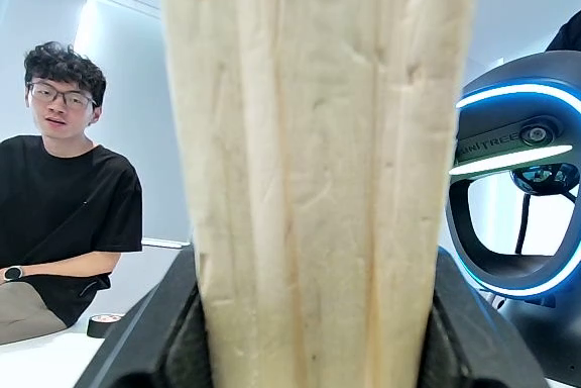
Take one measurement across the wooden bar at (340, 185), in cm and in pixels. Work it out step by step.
True size ≈ 4.8 cm
Endpoints: (187, 185), (445, 185)
Size in the image = 445 - 187 = 258 px
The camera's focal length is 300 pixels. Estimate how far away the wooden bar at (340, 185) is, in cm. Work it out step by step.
Distance = focal length × true size / size in the image = 300 × 4.8 / 258 = 5.6 cm
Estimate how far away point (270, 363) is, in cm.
6.3
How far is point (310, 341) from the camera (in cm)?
6.2
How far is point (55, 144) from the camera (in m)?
0.963
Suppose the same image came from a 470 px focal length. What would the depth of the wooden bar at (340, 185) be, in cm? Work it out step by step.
Distance = focal length × true size / size in the image = 470 × 4.8 / 258 = 8.7 cm
